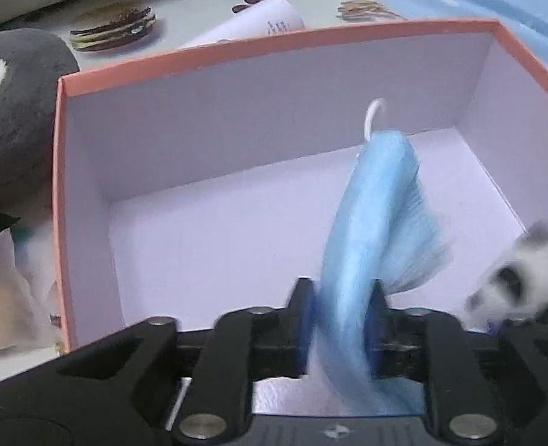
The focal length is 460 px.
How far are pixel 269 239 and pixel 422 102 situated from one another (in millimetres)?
161

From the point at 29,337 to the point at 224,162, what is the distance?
0.611 feet

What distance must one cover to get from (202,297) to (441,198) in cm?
19.4

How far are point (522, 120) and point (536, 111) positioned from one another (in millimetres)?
18

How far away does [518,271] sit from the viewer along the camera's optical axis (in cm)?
18.9

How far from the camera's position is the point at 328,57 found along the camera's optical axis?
276 millimetres

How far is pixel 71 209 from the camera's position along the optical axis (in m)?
0.21

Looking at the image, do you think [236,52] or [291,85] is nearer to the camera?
[236,52]

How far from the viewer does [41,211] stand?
1.047 ft

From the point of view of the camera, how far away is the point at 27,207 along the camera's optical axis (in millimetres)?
320

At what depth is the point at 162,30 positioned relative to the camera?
0.43 meters

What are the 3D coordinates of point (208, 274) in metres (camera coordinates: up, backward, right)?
(-0.034, -0.303, -0.044)

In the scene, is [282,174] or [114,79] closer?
[114,79]

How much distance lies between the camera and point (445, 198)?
0.34 metres

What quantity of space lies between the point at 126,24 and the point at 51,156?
0.691 feet

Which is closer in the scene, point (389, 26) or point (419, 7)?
point (389, 26)

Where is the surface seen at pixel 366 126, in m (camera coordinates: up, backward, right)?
(0.074, -0.342, 0.071)

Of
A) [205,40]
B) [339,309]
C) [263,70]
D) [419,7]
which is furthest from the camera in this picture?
[419,7]

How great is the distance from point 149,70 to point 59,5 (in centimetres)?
31.6

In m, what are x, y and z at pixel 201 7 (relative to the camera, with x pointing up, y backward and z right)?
(0.229, -0.455, -0.084)

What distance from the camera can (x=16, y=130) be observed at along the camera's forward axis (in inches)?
10.14

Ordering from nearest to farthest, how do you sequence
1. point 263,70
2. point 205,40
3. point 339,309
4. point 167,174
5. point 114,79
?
point 339,309, point 114,79, point 263,70, point 167,174, point 205,40

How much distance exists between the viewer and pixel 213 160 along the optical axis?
32.5cm
